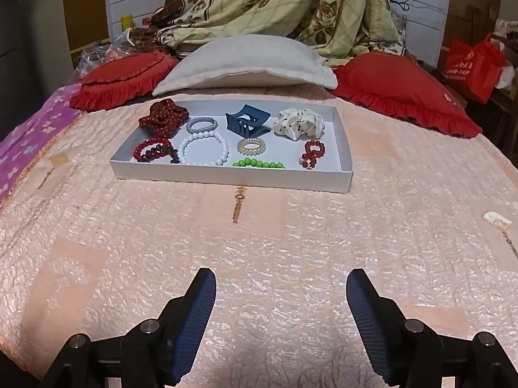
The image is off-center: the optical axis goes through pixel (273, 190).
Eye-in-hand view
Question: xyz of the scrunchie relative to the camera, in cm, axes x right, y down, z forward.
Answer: (3.8, -13.5, 40.3)

